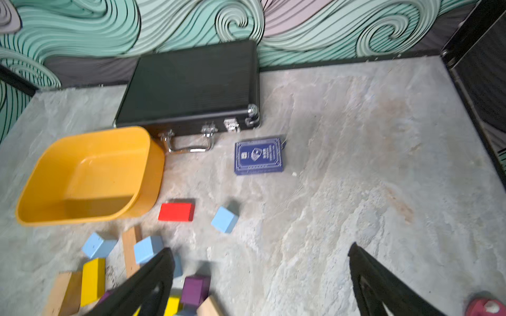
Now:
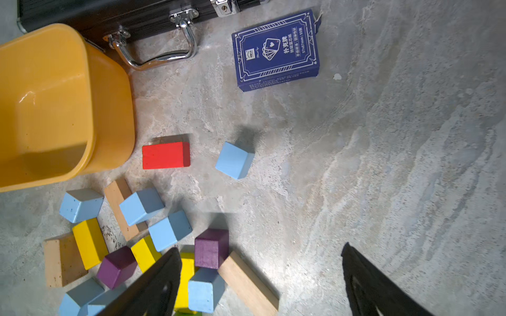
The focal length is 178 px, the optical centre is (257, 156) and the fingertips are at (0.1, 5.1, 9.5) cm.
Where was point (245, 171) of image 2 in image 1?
[230, 228]
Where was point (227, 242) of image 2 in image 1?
[208, 286]
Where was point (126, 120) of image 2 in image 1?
[156, 183]
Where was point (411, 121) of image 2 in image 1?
[336, 206]
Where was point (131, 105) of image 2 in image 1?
[161, 174]
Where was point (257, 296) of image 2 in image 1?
out of view
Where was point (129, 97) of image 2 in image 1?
[162, 169]
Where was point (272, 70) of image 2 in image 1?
[255, 165]
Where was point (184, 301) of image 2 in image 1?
out of view
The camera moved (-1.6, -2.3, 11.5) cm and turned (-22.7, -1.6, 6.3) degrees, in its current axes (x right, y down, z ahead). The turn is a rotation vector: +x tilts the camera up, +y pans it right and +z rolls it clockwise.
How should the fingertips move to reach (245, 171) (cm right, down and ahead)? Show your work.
Match in image 1: (230, 228)
Lens distortion: small, but non-square pixels can throw off triangulation
Depth by eye ≈ 20.4 cm
Right of the camera = (x − centre x) × depth / focal length = (245 − 257) × 20.4 / 178 = -1.4 cm
Down from the camera = (y − centre y) × depth / focal length = (171 − 156) × 20.4 / 178 = 1.7 cm
From the fingertips = (right, down, depth) − fingertips = (-1.4, 1.7, 20.4) − (0.1, 5.1, 9.5) = (-1.5, -3.4, 10.9) cm
Would the fingertips close on that exact spot? no
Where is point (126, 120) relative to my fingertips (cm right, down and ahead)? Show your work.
Match in image 1: (156, 183)
Lens distortion: small
Corrected for the turn = (156, 183) rotated by (22.7, 1.6, -6.3) degrees = (161, 122)
Shift in x = 161 − 126 = 35 px
Pixels from centre = 161 − 257 = -96 px
Depth = (focal length × move right − pixels from centre × move ahead) / shift = (178 × (-1.6) − (-96) × 11.5) / 35 = (-284.8 − (-1104)) / 35 = 819.2 / 35 = 23.4 cm
Right of the camera ≈ -17.3 cm
Down from the camera ≈ -4.4 cm
From the fingertips = (right, down, depth) − fingertips = (-17.3, -4.4, 23.4) − (0.1, 5.1, 9.5) = (-17.4, -9.5, 13.9) cm
Would the fingertips close on that exact spot? no
